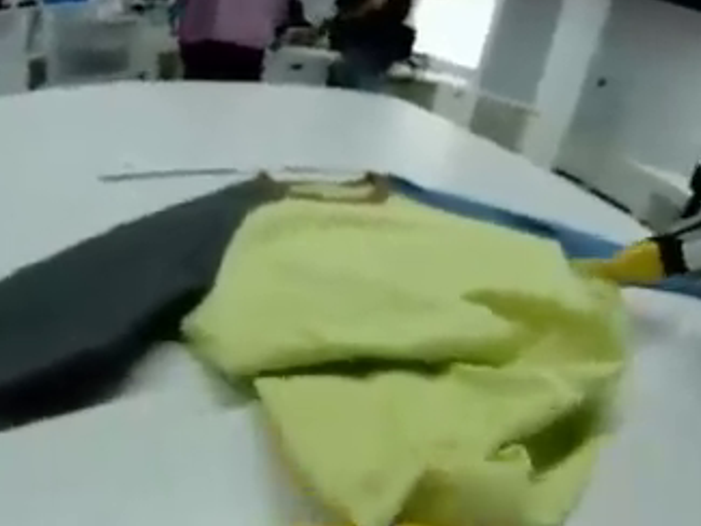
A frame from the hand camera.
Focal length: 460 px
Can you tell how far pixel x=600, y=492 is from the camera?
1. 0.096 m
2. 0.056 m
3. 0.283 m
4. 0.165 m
4.
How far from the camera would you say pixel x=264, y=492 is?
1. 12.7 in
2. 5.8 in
2.
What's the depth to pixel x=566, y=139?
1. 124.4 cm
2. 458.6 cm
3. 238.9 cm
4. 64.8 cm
2.
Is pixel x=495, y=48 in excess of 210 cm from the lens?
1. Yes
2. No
1.
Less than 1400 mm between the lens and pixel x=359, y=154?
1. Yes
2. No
1.
